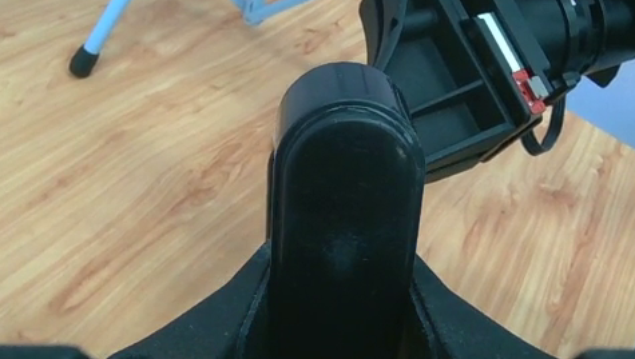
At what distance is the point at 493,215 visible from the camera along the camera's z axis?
0.538 m

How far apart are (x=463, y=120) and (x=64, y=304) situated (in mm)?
291

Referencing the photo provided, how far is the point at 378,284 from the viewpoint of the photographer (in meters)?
0.107

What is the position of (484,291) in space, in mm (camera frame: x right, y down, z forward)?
(139, 93, 474)

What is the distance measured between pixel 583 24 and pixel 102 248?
1.124 feet

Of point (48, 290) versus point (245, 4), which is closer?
point (48, 290)

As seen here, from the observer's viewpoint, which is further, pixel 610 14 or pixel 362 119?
pixel 610 14

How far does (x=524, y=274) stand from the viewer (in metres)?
0.497

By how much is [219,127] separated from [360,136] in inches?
17.52

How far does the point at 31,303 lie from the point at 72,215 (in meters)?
0.075

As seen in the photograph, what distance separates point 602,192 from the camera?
1.969 feet

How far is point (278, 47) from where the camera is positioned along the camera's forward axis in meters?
0.632

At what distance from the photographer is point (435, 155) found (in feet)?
0.749

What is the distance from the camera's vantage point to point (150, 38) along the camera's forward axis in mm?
590

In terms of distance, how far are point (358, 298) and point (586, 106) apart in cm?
70.5

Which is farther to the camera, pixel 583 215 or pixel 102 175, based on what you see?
pixel 583 215

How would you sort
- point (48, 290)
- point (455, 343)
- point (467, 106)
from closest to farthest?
point (455, 343) → point (467, 106) → point (48, 290)

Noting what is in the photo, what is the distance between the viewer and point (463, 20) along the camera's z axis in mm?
243

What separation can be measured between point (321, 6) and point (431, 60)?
0.490 meters

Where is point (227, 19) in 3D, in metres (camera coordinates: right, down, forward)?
(-0.099, -0.178, 0.645)

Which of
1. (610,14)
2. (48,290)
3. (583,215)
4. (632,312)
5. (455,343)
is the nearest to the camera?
(455,343)

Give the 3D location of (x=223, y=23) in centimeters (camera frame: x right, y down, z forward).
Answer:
(-10.2, -17.2, 63.8)

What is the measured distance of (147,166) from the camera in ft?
1.573
